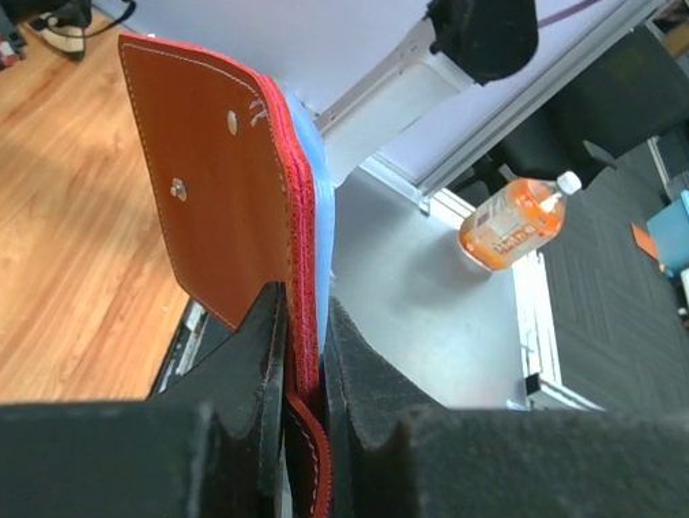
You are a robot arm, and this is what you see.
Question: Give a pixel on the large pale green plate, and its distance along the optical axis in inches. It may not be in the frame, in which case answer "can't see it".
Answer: can't see it

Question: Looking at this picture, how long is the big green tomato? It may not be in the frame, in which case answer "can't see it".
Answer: can't see it

